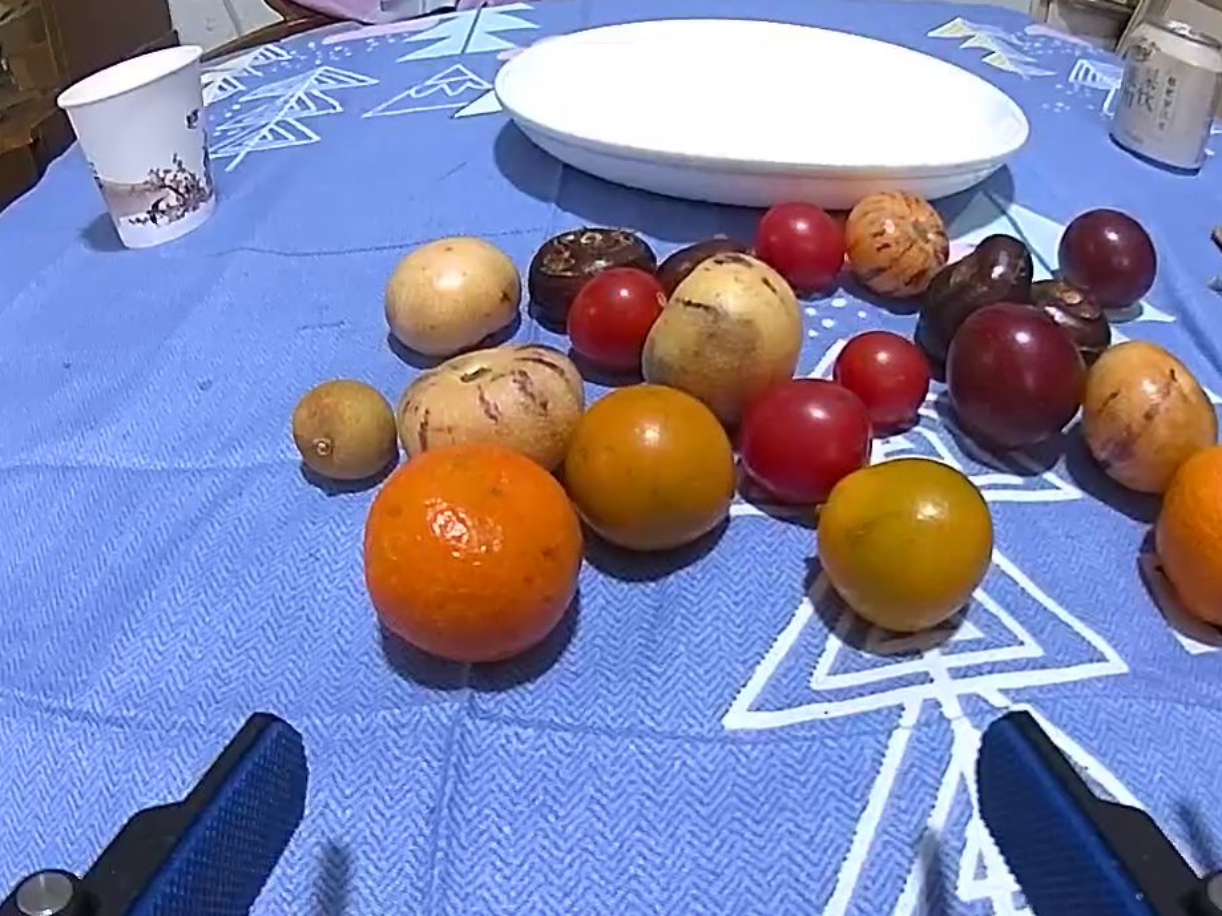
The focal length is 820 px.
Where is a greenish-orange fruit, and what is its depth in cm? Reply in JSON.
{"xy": [903, 541], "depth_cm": 15.7}
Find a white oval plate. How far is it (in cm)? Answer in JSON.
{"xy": [759, 103], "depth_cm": 40.6}
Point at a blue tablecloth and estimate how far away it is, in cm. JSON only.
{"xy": [28, 577], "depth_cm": 18.3}
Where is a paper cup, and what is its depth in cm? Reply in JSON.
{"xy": [140, 145], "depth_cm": 29.2}
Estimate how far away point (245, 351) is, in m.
0.258
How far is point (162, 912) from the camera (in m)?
0.065
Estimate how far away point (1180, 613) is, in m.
0.174
